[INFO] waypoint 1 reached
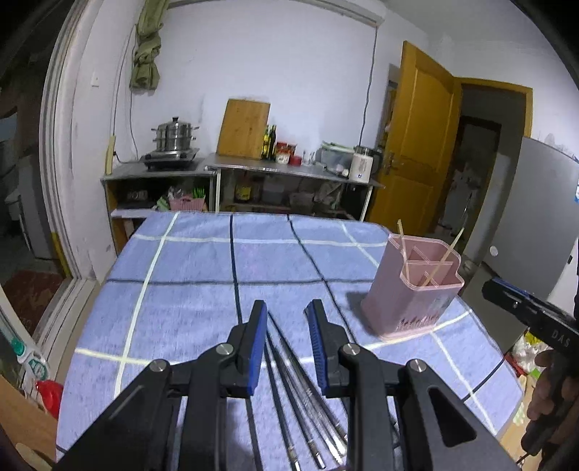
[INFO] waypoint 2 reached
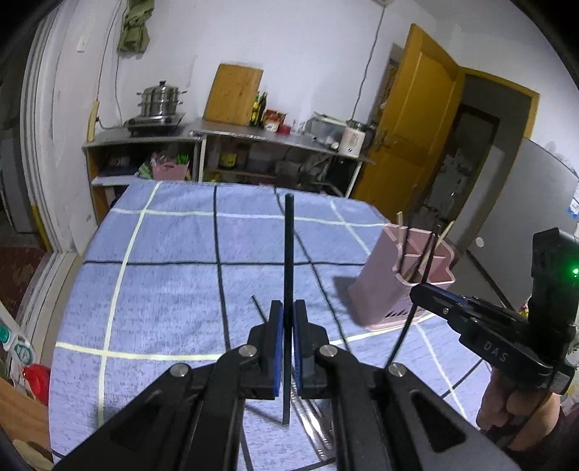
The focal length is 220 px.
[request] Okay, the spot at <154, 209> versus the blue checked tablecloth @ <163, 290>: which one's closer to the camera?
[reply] The blue checked tablecloth @ <163, 290> sits closer.
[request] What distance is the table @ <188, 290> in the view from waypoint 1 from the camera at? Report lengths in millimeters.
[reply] The depth is 338 mm.
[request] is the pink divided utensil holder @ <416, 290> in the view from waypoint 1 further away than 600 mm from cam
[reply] no
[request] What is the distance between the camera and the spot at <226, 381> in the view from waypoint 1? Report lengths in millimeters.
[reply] Approximately 67 mm.
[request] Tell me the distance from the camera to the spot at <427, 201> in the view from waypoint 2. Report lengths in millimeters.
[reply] That's 3121 mm.
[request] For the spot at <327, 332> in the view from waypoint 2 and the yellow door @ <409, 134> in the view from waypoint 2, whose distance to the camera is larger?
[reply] The more distant is the yellow door @ <409, 134> in the view from waypoint 2.
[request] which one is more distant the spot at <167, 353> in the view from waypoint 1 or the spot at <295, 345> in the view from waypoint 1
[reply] It would be the spot at <295, 345> in the view from waypoint 1.
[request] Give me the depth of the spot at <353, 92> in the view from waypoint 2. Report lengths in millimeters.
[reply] Approximately 1406 mm.
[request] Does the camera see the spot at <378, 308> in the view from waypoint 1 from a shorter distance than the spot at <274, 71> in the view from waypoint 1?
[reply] yes
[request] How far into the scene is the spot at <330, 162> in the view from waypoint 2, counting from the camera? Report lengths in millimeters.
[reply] Estimated at 1741 mm.
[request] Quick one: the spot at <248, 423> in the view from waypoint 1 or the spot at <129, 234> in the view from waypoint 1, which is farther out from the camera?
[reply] I think the spot at <129, 234> in the view from waypoint 1.
